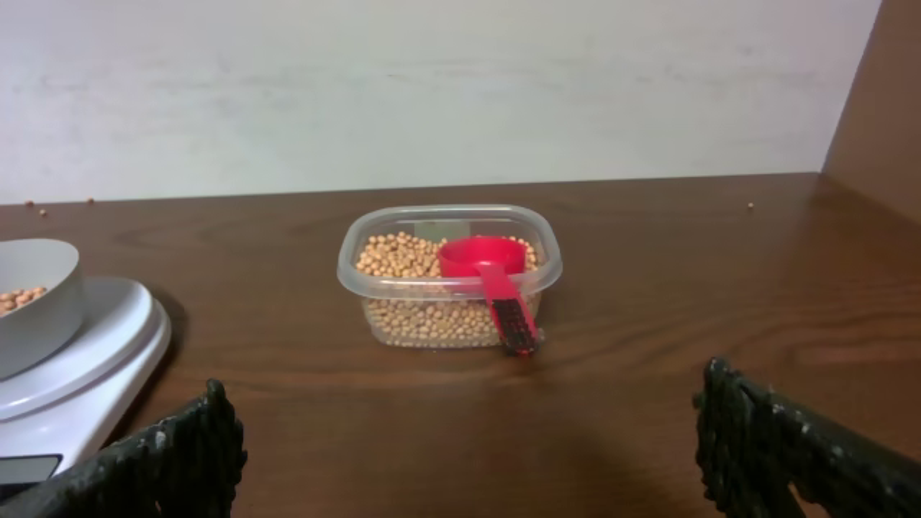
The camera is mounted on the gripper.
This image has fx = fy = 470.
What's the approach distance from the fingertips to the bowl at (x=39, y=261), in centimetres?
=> about 23 cm
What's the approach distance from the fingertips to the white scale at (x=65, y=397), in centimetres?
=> about 15 cm
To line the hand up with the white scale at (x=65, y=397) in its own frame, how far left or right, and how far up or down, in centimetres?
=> left by 24 cm, down by 13 cm
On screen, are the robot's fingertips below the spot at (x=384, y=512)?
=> no
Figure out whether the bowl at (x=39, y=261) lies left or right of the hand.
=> left
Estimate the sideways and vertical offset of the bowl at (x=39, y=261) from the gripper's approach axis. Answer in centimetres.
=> left by 31 cm, down by 7 cm
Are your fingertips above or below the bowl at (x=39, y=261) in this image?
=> below
